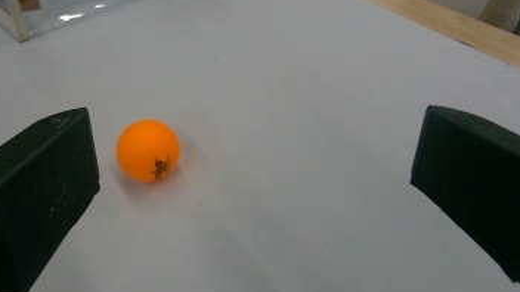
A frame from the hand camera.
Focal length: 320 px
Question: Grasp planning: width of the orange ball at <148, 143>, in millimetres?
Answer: approximately 38 millimetres

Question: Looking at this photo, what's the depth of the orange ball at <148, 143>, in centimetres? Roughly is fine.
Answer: approximately 19 centimetres

